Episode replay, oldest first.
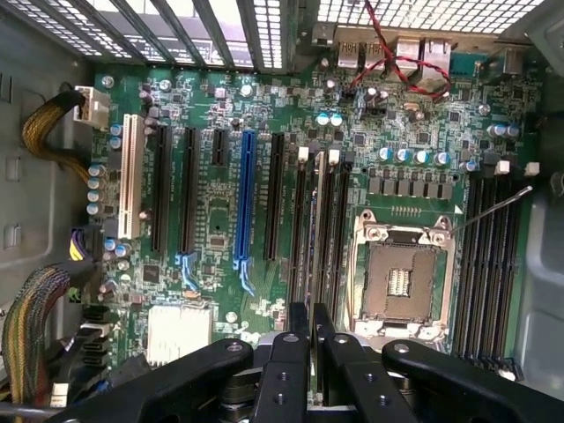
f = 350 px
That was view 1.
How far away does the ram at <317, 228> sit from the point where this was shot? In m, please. Around 0.249 m
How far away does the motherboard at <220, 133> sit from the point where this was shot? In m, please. Around 0.242 m
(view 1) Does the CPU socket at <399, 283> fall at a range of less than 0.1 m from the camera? No
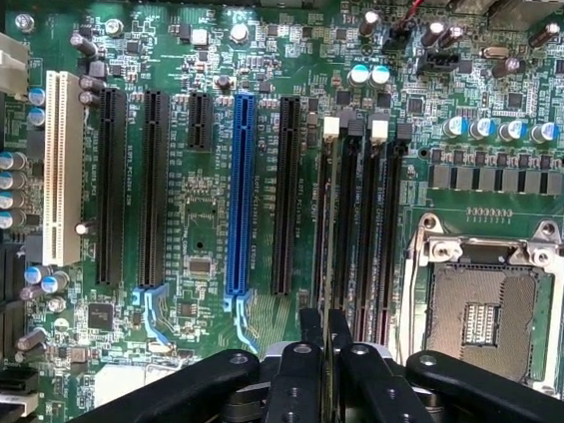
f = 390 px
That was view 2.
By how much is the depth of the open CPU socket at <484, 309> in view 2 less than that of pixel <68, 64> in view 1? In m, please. 0.048 m
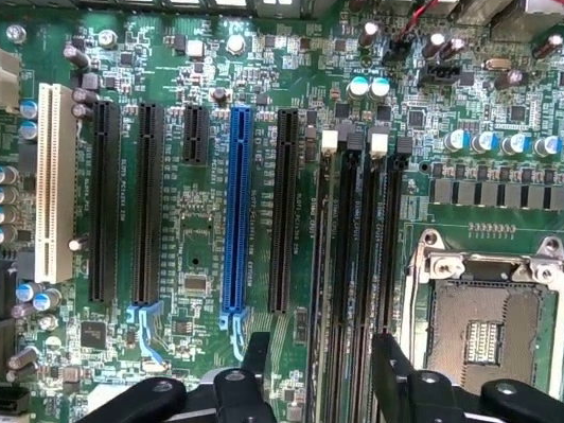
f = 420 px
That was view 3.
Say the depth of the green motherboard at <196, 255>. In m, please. Around 0.194 m
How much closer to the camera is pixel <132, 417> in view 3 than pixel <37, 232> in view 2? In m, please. 0.104 m
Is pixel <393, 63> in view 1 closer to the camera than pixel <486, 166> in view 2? No
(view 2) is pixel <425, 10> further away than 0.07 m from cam Yes
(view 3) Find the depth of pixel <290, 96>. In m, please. Around 0.191 m
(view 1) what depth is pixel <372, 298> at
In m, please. Around 0.254 m
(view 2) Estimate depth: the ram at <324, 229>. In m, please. Around 0.183 m
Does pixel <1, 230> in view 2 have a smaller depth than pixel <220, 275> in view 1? Yes
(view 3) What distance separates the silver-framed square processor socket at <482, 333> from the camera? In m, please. Around 0.188 m
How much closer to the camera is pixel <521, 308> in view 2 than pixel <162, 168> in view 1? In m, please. 0.063 m
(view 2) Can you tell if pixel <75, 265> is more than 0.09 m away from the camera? Yes
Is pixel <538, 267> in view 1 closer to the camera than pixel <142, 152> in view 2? No
